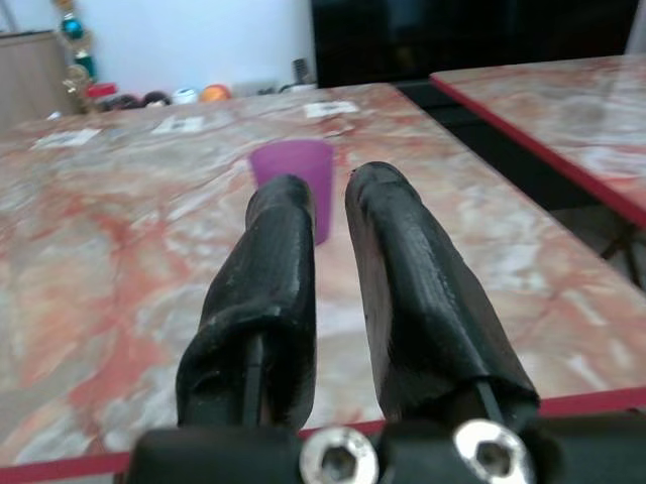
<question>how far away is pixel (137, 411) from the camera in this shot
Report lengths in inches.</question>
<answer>~9.4 inches</answer>
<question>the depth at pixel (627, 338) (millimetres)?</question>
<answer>~256 millimetres</answer>
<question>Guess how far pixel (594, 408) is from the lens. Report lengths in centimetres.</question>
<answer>~22.5 centimetres</answer>
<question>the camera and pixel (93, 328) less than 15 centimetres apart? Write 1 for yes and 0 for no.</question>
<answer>0</answer>
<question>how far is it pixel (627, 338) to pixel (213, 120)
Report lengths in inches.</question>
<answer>~29.8 inches</answer>
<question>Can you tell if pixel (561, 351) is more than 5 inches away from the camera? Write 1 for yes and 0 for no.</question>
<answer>1</answer>
